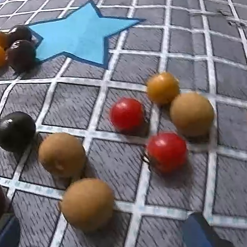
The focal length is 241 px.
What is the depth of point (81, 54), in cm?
19.4
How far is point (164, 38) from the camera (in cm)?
19.1
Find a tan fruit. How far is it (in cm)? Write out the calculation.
Location: (86, 203)
Edges: (66, 190), (112, 218)
Size in pixels = sqrt((112 - 66)^2 + (218 - 190)^2) = 54 px
True size ≈ 2.7 cm
Distance = focal length * true size / size in pixels = 241 * 2.7 / 54 = 12.1 cm
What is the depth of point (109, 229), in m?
0.123
